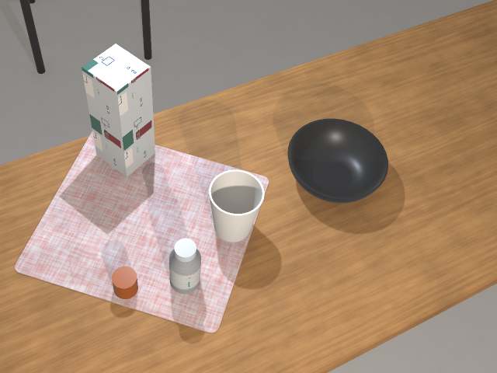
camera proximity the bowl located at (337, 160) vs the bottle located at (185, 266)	bottle
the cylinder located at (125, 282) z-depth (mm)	924
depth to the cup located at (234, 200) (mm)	1024
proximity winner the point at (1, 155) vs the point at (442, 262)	point at (442, 262)
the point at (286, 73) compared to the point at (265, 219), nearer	point at (265, 219)
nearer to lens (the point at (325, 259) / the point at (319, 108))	point at (325, 259)
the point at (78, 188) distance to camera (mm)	1050
